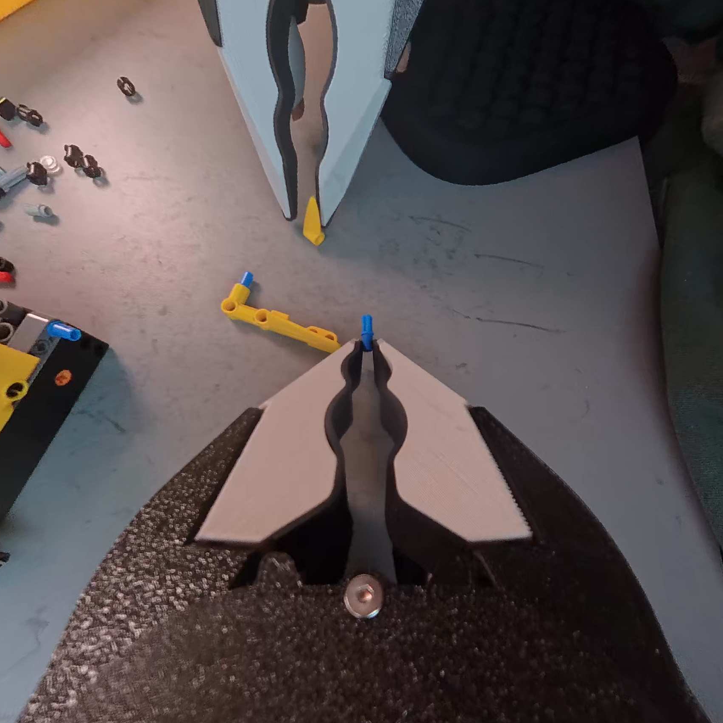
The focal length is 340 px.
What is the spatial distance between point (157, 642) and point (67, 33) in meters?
0.322

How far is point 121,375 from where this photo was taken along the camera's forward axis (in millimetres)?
156

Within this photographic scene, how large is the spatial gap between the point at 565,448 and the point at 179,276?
202 mm

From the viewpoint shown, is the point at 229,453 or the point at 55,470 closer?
the point at 229,453

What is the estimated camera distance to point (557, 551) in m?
0.059

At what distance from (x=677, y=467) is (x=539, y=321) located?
9.2cm

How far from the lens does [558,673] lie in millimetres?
41

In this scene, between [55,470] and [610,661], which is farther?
[55,470]

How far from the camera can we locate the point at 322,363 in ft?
0.384

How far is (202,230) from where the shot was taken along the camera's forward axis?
0.182m

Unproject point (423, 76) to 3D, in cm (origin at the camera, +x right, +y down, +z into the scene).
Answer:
(3.4, -15.5, 19.5)

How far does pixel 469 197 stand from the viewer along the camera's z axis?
19.5 cm

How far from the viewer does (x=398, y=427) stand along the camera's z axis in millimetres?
103

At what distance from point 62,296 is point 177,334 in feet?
0.187

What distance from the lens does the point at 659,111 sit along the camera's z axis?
206 mm

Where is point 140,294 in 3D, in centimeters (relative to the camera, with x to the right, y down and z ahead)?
(-10.5, -3.2, 16.9)

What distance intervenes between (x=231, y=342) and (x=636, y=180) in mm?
249

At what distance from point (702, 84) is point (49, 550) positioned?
0.427m

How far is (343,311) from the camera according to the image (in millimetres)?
171

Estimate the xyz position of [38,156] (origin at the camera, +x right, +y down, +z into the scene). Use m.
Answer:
(-0.168, -0.106, 0.191)

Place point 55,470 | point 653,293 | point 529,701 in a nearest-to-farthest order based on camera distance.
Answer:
point 529,701, point 55,470, point 653,293

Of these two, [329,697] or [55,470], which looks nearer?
[329,697]

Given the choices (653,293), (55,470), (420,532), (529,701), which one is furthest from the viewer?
(653,293)
